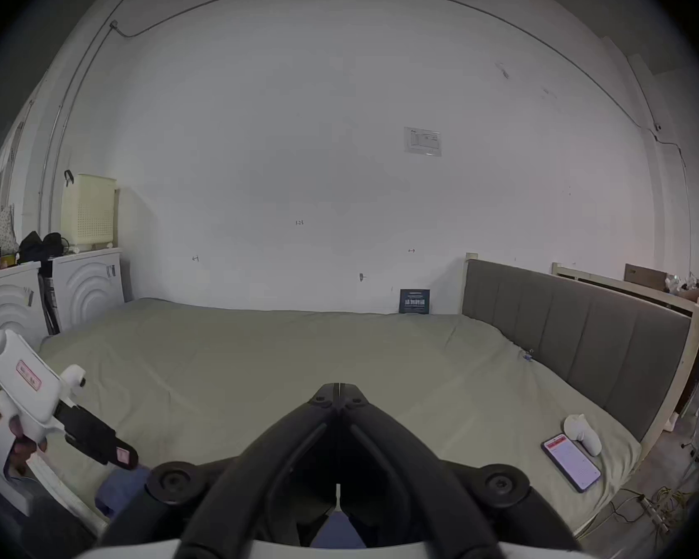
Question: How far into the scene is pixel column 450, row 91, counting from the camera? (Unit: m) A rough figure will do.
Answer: 1.09

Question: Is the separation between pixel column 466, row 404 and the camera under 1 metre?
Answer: Yes.

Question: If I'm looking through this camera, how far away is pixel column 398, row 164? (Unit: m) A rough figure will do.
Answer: 1.18

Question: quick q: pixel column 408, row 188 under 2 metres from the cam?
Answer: Yes.

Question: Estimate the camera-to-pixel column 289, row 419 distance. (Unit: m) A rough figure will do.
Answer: 0.07

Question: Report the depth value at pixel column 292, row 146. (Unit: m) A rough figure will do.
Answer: 1.14

